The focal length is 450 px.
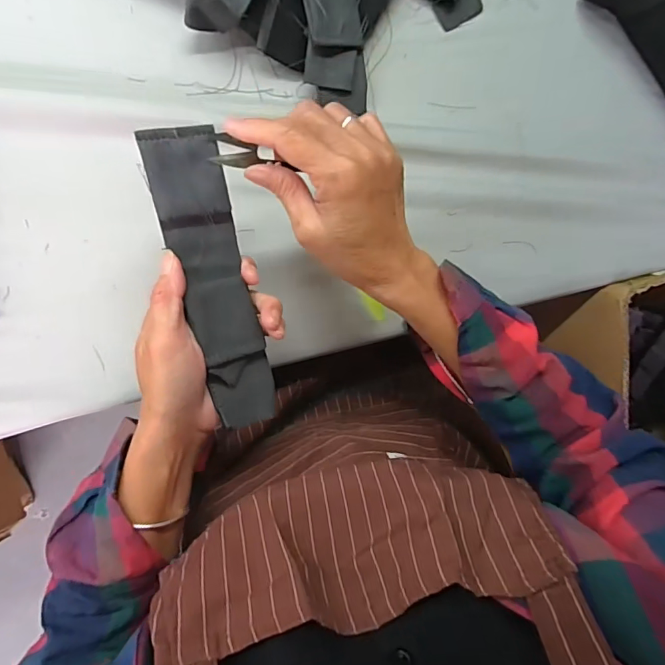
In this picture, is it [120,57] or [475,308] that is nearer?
[475,308]

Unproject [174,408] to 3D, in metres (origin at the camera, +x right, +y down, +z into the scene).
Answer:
(-0.098, 0.048, 0.284)

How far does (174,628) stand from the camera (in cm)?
21.5

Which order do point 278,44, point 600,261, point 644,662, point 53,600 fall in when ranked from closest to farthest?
point 644,662 < point 53,600 < point 278,44 < point 600,261

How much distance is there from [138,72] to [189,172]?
0.172 m

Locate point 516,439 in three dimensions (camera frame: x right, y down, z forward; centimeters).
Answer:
(13.7, 8.0, 33.5)

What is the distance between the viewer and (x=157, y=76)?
384 mm

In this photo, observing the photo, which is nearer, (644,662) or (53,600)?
(644,662)

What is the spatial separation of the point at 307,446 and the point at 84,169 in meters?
0.299

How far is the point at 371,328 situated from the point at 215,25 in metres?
0.280

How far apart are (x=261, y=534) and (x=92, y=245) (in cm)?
27.3

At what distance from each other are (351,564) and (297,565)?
0.033 meters

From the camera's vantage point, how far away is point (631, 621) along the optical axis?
205mm

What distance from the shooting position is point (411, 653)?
0.222 metres

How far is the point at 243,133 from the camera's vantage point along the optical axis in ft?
0.884

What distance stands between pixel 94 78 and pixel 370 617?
1.451ft

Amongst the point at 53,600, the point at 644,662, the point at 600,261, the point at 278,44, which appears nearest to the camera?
the point at 644,662

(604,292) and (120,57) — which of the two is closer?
(120,57)

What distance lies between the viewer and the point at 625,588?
0.214 m

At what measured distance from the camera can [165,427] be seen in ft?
0.946

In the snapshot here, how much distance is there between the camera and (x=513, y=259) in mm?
425

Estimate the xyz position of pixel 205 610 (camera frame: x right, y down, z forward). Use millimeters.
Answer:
(-63, 138, 226)

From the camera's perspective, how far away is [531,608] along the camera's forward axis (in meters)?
0.209
